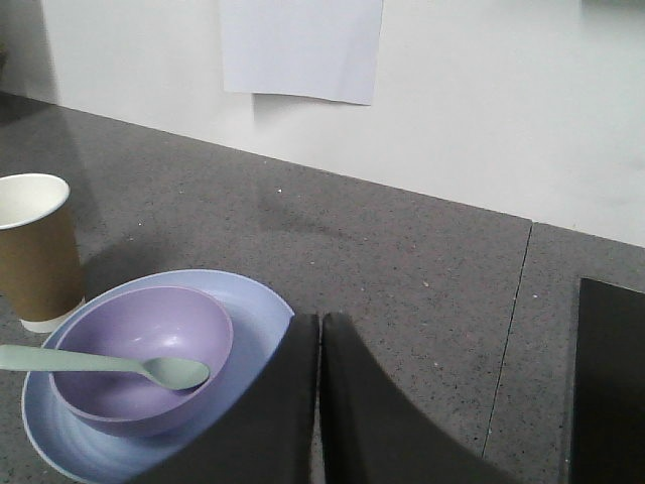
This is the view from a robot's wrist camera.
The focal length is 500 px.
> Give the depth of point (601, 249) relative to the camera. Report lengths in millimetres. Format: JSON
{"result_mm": 598}
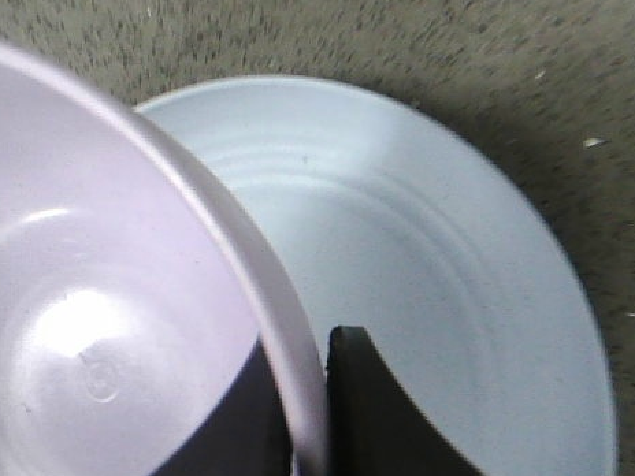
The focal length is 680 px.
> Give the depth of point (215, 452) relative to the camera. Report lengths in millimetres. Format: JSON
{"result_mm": 79}
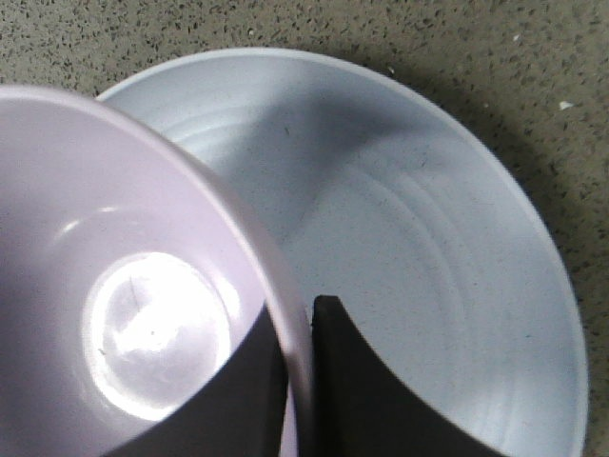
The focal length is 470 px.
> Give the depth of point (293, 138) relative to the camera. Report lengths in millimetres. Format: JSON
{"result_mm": 171}
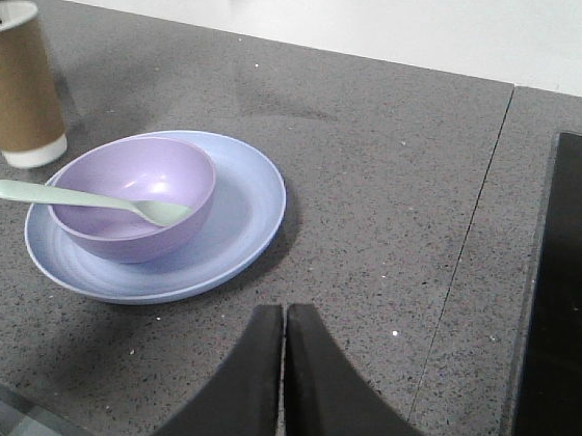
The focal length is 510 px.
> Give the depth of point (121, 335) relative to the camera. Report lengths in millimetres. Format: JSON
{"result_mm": 375}
